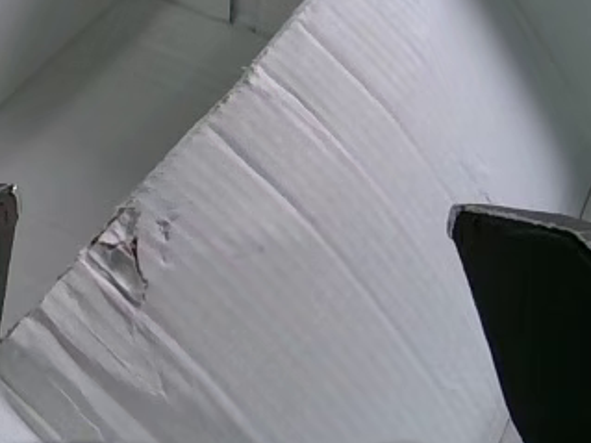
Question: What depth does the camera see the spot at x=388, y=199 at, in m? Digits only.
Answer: 0.20

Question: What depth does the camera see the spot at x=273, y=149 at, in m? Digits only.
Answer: 0.18

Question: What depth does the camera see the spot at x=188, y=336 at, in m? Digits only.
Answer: 0.15

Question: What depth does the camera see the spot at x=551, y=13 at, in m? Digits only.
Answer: 0.27

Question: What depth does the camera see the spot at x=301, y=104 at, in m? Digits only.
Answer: 0.19

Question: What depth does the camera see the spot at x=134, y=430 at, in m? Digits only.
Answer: 0.14

